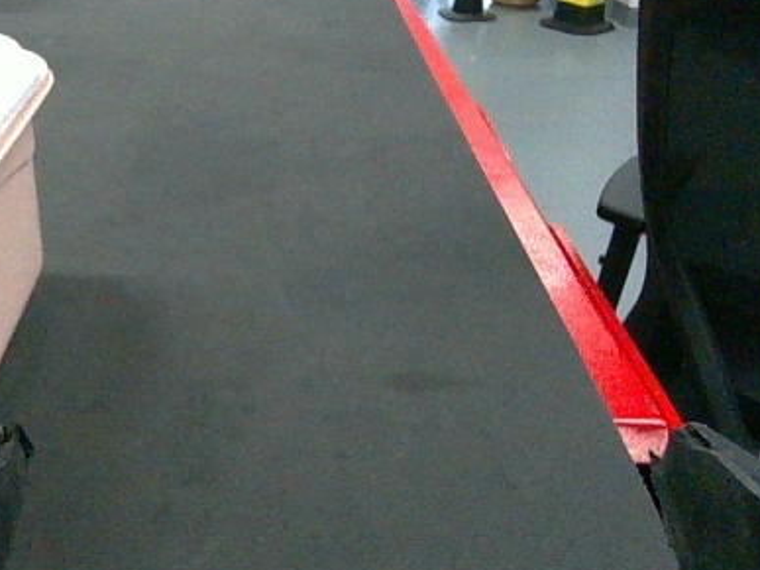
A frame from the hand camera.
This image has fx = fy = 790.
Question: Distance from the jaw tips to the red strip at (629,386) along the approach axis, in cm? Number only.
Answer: 28.1

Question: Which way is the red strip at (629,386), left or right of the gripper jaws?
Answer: right

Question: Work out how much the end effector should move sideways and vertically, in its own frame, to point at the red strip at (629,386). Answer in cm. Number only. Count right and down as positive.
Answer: [19.3, 21.1]

